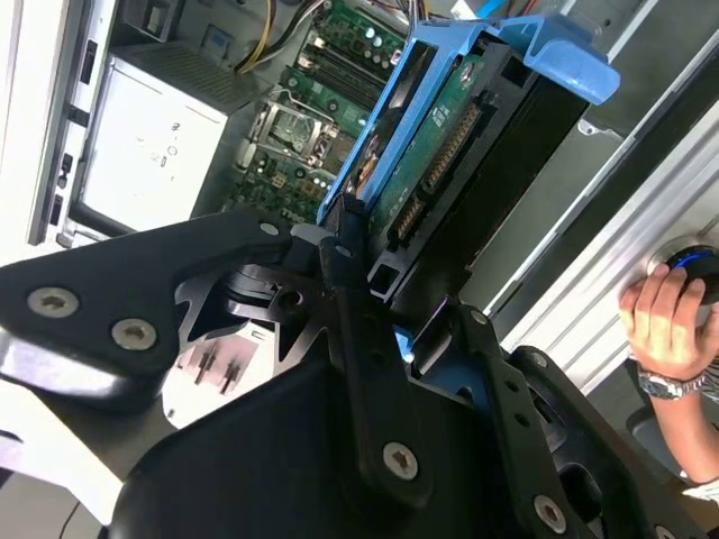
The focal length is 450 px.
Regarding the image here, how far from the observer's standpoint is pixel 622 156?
0.946 ft

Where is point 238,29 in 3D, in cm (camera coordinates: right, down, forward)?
(-10.9, -21.8, 40.4)

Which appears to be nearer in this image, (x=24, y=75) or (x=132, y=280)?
(x=132, y=280)

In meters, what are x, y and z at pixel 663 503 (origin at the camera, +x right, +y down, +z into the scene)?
(0.058, 0.045, 0.083)

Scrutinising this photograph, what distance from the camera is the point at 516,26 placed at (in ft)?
0.371

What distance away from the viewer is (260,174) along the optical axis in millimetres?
460

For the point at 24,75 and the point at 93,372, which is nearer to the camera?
the point at 93,372

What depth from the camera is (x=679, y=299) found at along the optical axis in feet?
1.566

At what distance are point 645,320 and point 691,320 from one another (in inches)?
1.76

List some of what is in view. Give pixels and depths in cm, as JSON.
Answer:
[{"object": "motherboard", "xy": [337, 67], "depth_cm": 40.2}]

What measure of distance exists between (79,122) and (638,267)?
571 millimetres

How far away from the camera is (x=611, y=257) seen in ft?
1.689

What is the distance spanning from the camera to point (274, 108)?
404 mm

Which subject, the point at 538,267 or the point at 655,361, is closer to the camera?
the point at 538,267

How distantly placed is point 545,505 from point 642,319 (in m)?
0.526

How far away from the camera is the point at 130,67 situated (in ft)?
0.927

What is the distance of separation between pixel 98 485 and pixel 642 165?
0.328 metres

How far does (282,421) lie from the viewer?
69mm
